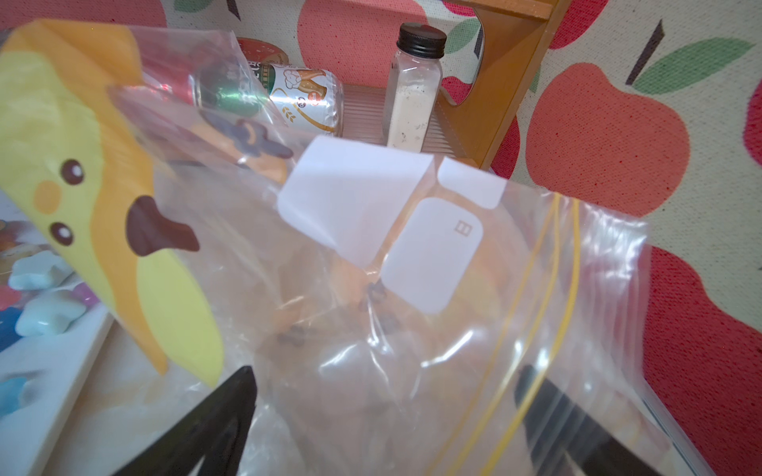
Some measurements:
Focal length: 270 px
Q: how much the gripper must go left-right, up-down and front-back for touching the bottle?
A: right 2.8 cm, up 10.2 cm, forward 20.8 cm
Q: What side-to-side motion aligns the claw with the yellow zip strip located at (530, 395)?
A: right 4.9 cm
